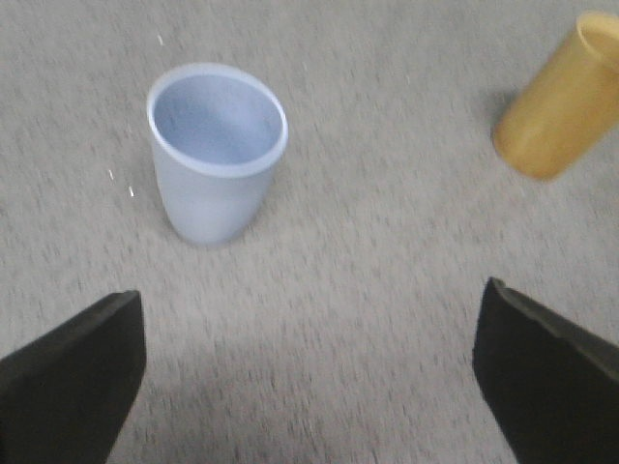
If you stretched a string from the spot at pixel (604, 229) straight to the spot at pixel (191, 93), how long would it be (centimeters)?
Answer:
About 40.4 cm, straight-line.
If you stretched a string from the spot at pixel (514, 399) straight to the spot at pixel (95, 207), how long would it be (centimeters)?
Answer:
About 31.8 cm, straight-line.
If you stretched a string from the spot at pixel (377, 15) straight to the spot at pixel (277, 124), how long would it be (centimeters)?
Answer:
About 33.9 cm, straight-line.
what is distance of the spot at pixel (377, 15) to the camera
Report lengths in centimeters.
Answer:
Looks like 56.3 cm.
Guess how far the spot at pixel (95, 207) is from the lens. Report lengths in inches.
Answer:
The depth is 13.3 in.
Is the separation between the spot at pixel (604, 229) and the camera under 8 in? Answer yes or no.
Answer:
no
